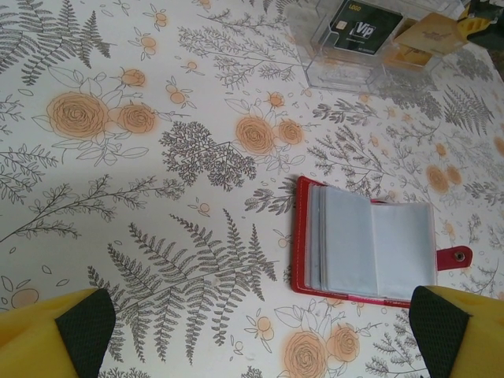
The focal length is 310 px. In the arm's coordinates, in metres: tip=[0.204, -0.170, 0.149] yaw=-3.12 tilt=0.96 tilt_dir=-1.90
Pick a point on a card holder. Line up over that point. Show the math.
Card holder: pixel (402, 267)
Where the gripper would land: (169, 317)
Error right in the picture ≈ 0.211 m
Error up in the picture ≈ 0.045 m
Picture right, in the arm's axes = (cos(yaw), sin(yaw)) = (cos(-3.12), sin(-3.12)) = (-1.000, -0.022)
Picture up, in the arm's axes = (-sin(yaw), cos(yaw)) = (0.022, -1.000)
Move = error right * picture right + error up * picture up = 0.211 * (-1.000, -0.022) + 0.045 * (0.022, -1.000) = (-0.210, -0.050) m
Target = tip + move = (0.204, -0.170) + (-0.210, -0.050) = (-0.006, -0.220) m
Length of the move = sqrt((-0.210)^2 + (-0.050)^2) = 0.216 m
Lined up to begin with (within 0.02 m)? 0.216 >= 0.02, so no
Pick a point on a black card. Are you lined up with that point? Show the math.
Black card: pixel (361, 25)
Where the gripper would land: (169, 317)
Error right in the picture ≈ 0.163 m
Error up in the picture ≈ 0.297 m
Picture right, in the arm's axes = (cos(yaw), sin(yaw)) = (cos(-3.12), sin(-3.12)) = (-1.000, -0.022)
Picture up, in the arm's axes = (-sin(yaw), cos(yaw)) = (0.022, -1.000)
Move = error right * picture right + error up * picture up = 0.163 * (-1.000, -0.022) + 0.297 * (0.022, -1.000) = (-0.156, -0.301) m
Target = tip + move = (0.204, -0.170) + (-0.156, -0.301) = (0.048, -0.471) m
Length of the move = sqrt((-0.156)^2 + (-0.301)^2) = 0.339 m
Lined up (within 0.02 m)? 0.339 >= 0.02, so no
